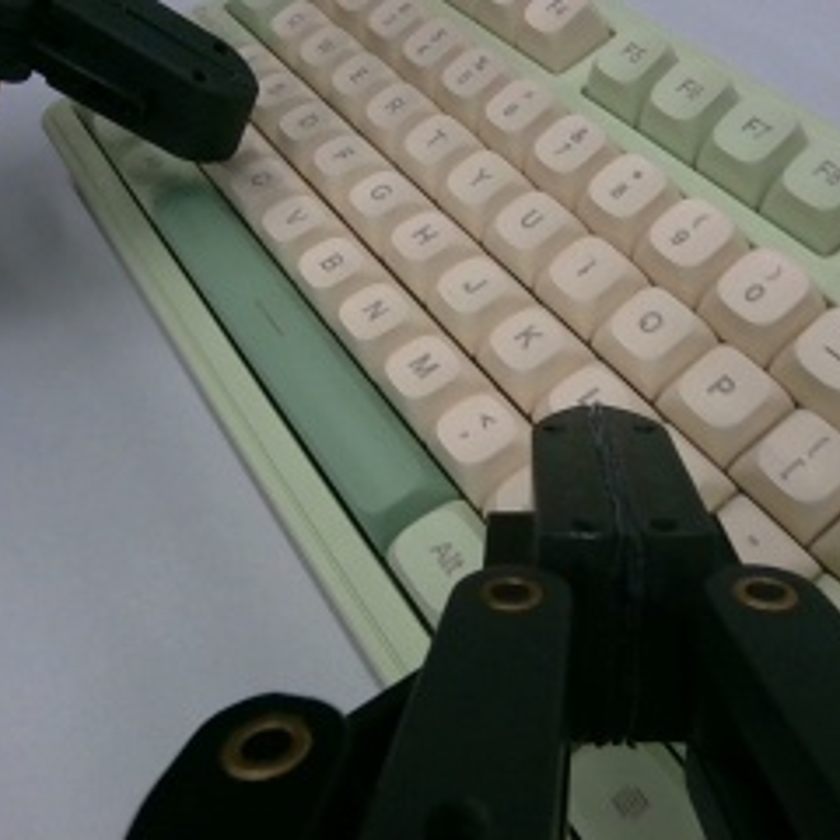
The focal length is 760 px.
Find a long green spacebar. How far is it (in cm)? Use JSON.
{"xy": [390, 484], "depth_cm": 13.8}
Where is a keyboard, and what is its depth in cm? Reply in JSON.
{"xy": [526, 222], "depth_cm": 16.4}
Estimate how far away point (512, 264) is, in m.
0.16
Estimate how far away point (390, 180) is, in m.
0.18
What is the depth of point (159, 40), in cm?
15.9
